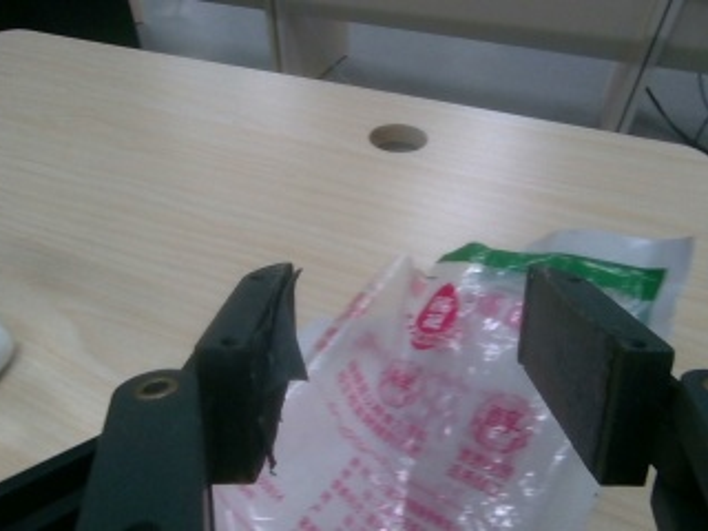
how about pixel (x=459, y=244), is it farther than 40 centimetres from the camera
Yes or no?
no
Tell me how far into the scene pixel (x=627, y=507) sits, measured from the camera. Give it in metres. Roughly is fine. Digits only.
0.19
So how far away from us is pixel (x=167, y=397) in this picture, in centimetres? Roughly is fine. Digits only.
6
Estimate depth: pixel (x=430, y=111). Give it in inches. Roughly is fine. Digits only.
17
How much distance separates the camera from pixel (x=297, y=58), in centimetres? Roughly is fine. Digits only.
178
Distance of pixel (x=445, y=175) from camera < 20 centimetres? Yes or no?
no
